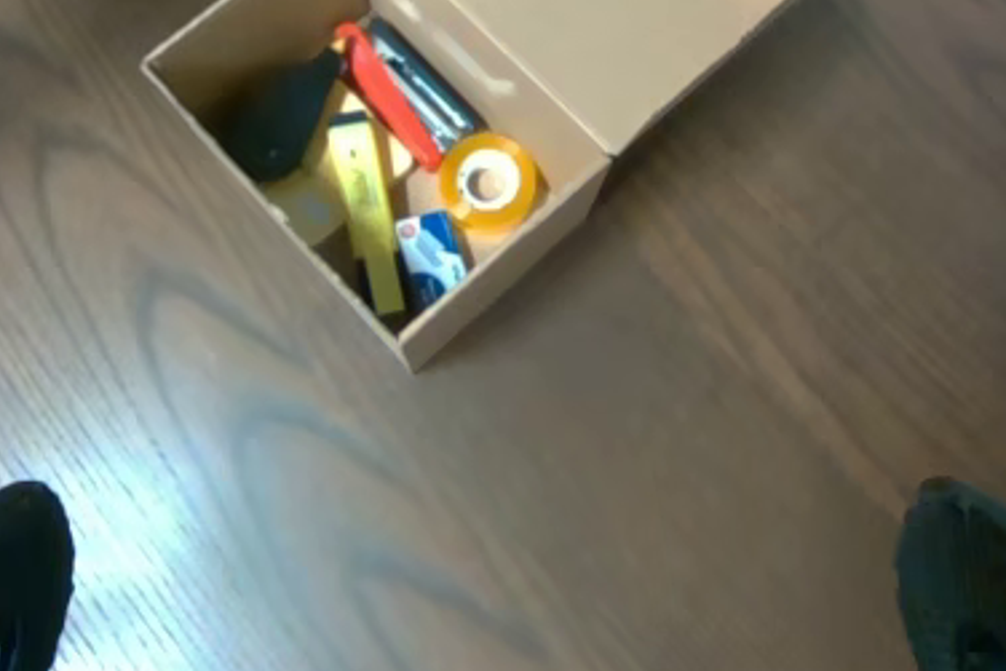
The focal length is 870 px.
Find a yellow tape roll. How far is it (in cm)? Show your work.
Position in the image: (488, 177)
Opposite edges: (488, 132), (488, 231)
Apparent size = 231 − 132 = 99 px
Real size ≈ 5.8 cm
Depth = focal length × real size / apparent size = 870 × 5.8 / 99 = 51.0 cm
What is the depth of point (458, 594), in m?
0.448
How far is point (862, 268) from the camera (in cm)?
49.8
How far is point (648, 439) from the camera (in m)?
0.470
